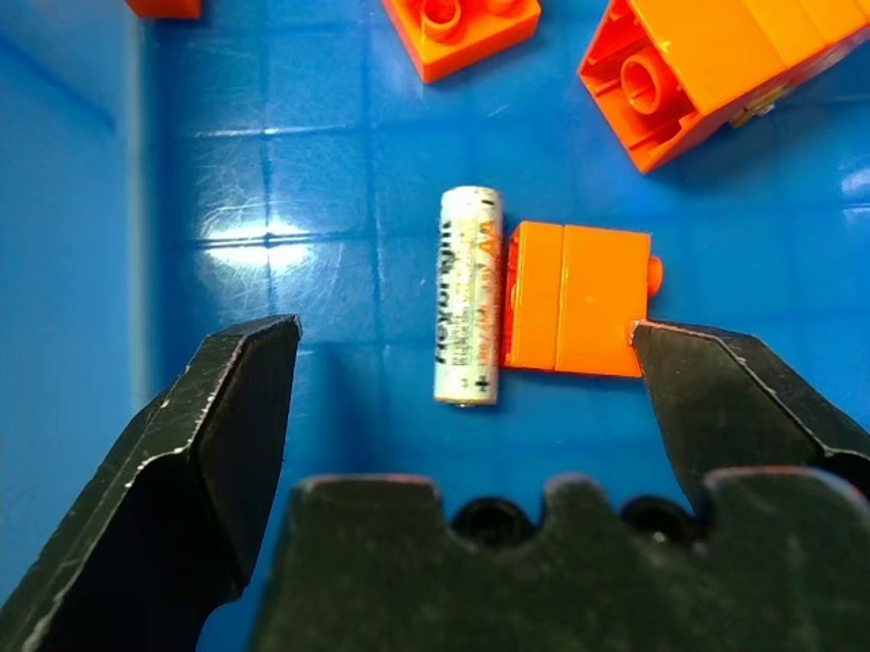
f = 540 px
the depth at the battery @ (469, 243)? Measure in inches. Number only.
4.3

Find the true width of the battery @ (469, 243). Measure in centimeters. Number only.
1.2

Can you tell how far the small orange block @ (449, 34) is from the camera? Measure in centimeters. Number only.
11.8

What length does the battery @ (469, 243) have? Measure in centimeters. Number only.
4.5

